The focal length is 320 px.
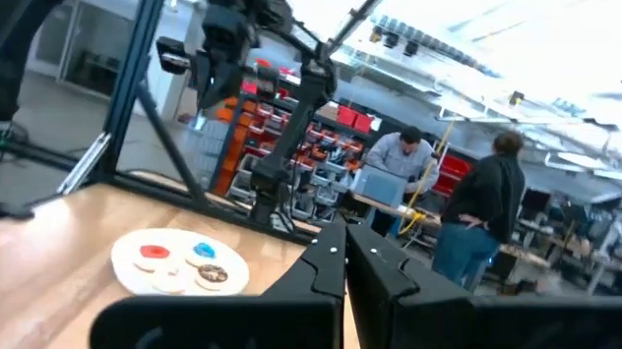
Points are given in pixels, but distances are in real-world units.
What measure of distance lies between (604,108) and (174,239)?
514.6 cm

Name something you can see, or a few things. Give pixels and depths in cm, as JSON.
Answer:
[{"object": "red donut", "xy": [154, 254], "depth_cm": 45.0}, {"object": "small brown donut", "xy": [214, 275], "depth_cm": 46.3}, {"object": "whitish-pink donut", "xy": [172, 278], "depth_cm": 42.3}, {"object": "small blue donut", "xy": [202, 250], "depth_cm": 51.9}]

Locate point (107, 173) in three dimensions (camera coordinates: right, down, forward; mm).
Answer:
(-437, -2, 679)

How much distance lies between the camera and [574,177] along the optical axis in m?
4.559

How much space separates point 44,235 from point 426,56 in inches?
171.55

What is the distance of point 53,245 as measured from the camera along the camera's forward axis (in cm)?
42.2

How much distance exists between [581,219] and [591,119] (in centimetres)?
129.6

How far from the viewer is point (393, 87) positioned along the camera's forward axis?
14.545 ft

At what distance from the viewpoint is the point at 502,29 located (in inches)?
134.62

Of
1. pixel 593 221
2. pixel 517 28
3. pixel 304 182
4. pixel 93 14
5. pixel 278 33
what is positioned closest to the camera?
pixel 278 33

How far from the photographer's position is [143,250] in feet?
1.463

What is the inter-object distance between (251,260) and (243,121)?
196.6 cm

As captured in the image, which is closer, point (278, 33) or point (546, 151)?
point (278, 33)

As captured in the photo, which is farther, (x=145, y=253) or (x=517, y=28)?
(x=517, y=28)

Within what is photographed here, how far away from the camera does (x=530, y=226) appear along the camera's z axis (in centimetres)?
361.6

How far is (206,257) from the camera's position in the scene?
506mm

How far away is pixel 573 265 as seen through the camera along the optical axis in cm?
403.2

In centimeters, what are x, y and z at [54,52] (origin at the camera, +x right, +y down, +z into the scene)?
(-356.3, -169.4, 438.9)
